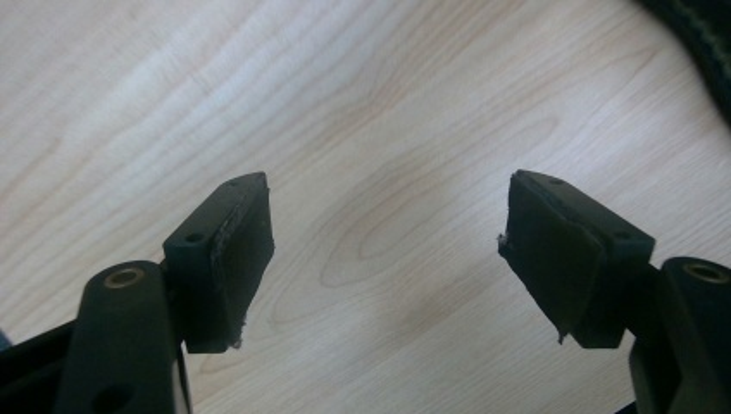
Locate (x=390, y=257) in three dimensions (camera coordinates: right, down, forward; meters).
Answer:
(0.011, 0.023, 0.171)

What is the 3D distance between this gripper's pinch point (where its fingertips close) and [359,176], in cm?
6.2

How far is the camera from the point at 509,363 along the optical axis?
0.567ft

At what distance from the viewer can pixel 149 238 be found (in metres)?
0.177

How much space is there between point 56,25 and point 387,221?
0.577 ft

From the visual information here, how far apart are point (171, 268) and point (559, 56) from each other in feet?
0.545

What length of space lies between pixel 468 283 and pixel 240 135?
0.405ft

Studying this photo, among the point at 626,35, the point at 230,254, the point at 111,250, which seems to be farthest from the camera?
the point at 111,250

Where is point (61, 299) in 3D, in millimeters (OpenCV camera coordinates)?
(-150, 45, 183)

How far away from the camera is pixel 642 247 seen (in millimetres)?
68

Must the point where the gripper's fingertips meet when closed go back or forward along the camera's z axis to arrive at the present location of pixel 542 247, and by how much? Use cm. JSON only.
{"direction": "back", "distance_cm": 1.8}

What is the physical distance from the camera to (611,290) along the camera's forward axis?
2.81 inches

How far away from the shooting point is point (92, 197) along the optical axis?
0.581 ft

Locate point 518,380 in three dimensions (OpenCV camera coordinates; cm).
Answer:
(7.1, 8.1, 17.3)

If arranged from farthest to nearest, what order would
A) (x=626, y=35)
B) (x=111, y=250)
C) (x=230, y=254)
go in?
(x=111, y=250)
(x=626, y=35)
(x=230, y=254)

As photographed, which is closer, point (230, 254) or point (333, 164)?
point (230, 254)

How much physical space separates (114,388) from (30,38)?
0.657 feet

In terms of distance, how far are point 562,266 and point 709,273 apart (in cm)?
2.4

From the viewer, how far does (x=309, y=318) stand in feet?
0.579

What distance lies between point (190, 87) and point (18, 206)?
104 mm

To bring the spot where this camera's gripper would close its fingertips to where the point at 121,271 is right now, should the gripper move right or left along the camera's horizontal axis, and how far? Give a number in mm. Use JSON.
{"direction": "left", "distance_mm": 53}

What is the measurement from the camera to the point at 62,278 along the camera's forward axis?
0.597ft

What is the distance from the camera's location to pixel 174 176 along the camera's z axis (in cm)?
17.4

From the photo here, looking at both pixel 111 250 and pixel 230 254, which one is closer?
pixel 230 254

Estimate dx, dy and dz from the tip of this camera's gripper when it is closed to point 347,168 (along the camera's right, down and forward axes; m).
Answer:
(-0.013, -0.013, 0.061)

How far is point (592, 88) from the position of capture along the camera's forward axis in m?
0.159
